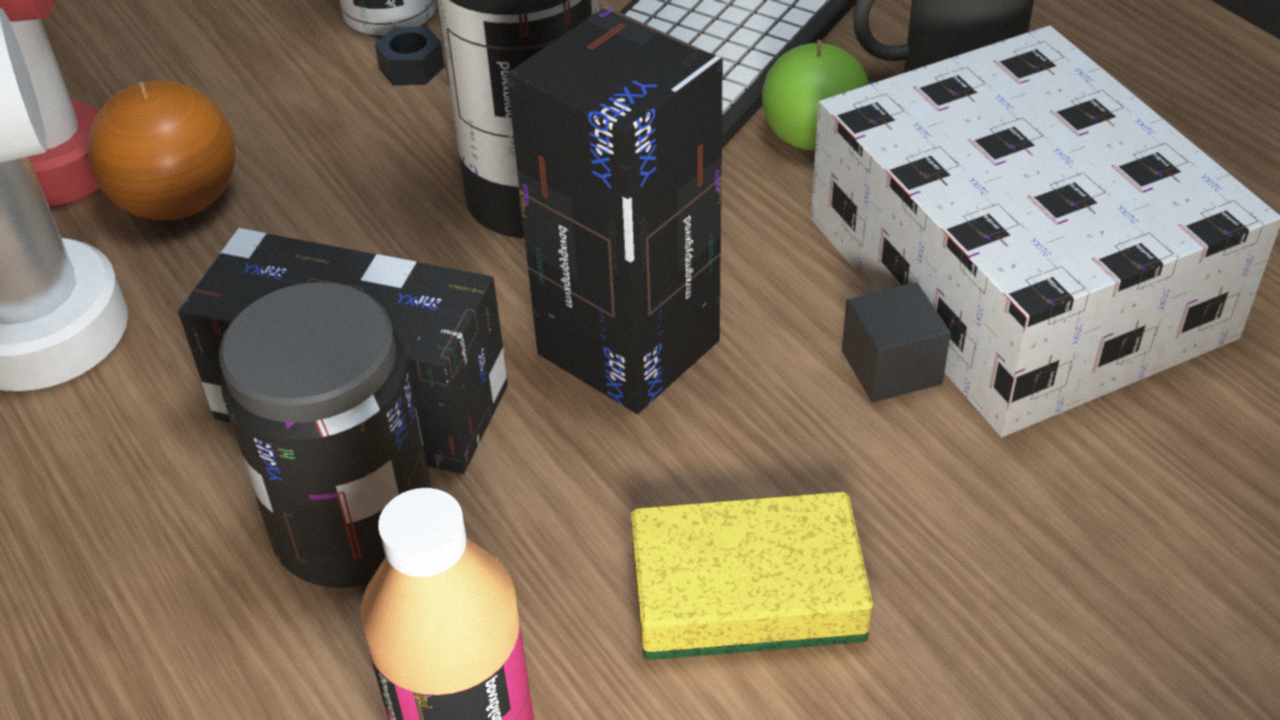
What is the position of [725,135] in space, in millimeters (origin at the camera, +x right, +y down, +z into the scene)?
(53, -140, 961)

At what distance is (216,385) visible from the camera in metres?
0.797

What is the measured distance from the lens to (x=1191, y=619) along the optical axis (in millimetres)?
715

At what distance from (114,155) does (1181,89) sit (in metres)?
0.664

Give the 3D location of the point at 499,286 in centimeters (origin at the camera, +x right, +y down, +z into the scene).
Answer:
(-8.1, -4.2, 88.6)

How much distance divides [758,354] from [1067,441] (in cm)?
16.9

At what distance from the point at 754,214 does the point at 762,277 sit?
5.5cm

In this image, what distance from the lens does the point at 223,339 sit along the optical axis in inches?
26.49

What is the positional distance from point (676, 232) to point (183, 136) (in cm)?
31.6

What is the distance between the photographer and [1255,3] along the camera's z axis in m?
1.036

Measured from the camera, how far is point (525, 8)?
80.0 centimetres

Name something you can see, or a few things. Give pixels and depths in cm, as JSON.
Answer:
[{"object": "box", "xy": [621, 203], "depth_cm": 71.2}, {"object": "bottle", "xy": [442, 619], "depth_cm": 56.4}]

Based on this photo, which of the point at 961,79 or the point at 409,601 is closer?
the point at 409,601

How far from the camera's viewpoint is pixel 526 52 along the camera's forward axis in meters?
0.820

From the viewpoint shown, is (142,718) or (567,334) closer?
(142,718)

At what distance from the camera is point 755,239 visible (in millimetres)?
908

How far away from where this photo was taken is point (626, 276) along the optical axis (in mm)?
744
